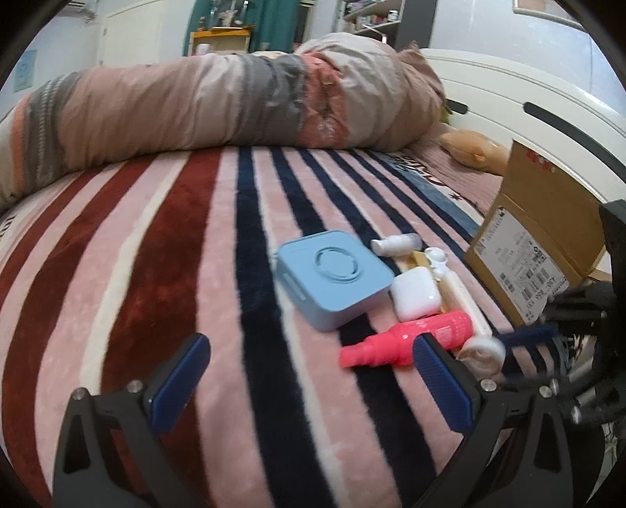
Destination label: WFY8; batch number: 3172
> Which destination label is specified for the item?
The specified destination label is WFY8.
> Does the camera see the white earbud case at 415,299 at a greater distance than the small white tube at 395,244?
no
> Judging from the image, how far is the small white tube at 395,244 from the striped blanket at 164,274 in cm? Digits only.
23.5
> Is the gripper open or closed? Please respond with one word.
Open
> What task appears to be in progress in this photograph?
The gripper appears to be approaching a group of small items on a bed, possibly to pick them up.
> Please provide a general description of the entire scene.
The photograph shows a bed with a striped cover, on which several small items and a cardboard box have been placed. A rolled quilt lies across the far part of the bed, and a white headboard stands to the right. Black gripper fingers with blue pads are visible in the foreground.
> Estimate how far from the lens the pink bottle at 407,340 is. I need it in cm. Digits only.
15.2
